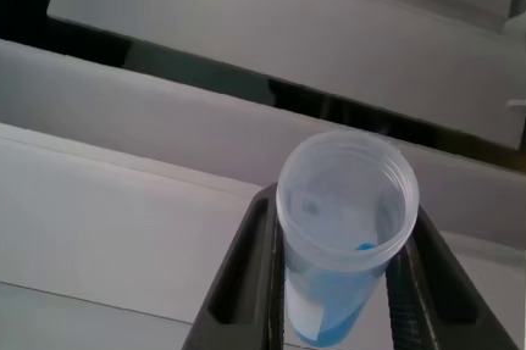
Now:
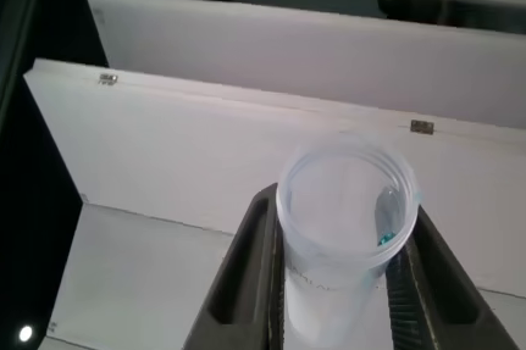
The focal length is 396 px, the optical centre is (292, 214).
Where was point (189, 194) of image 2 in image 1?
[62, 260]
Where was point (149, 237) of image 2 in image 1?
[3, 307]
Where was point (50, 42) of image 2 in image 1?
out of view
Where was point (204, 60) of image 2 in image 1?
[94, 121]
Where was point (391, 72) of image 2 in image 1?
[280, 155]
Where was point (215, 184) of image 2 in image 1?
[94, 251]
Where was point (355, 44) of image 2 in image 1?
[249, 126]
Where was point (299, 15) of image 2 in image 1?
[198, 93]
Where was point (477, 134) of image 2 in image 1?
hidden
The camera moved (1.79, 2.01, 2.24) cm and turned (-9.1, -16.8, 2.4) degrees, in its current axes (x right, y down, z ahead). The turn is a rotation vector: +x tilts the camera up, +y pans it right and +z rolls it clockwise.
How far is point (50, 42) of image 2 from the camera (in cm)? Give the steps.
Same point in image 1: out of view, so can't triangulate
Depth by eye ≈ 199.5 cm
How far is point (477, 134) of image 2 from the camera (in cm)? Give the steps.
Same point in image 1: hidden, so can't triangulate
Depth by eye ≈ 75.3 cm
